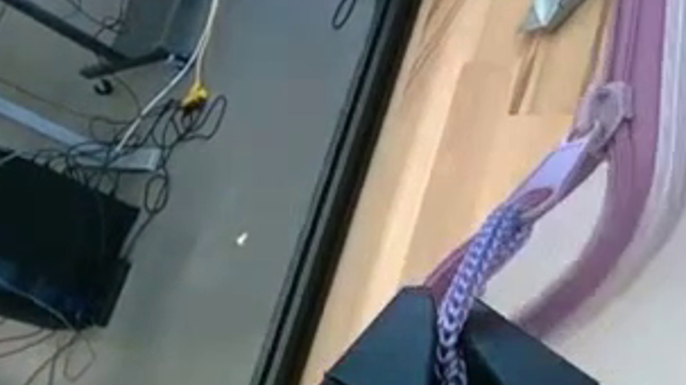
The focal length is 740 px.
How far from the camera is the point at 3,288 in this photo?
2.255m

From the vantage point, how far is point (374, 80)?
0.500m

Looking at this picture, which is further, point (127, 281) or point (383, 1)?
point (127, 281)

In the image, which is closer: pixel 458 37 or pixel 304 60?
pixel 458 37

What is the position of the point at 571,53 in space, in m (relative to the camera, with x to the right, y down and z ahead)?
(0.130, -0.079, 0.414)

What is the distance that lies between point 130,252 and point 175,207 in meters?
0.245

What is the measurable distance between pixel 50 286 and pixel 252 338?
0.813 m

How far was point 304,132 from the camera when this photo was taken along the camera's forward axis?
212.0 cm

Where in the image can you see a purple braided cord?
(469, 277)

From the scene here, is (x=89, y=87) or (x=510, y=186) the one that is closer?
(x=510, y=186)

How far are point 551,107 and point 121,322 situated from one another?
7.156 ft

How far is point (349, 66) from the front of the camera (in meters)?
2.099

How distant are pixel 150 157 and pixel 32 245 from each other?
20.20 inches

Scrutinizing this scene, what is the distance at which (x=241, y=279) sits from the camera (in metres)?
2.052

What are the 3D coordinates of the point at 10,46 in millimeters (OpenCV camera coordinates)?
(-1740, -763, 3888)

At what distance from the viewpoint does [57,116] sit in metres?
3.197

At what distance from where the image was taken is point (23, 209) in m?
2.298

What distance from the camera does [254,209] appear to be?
6.998 ft
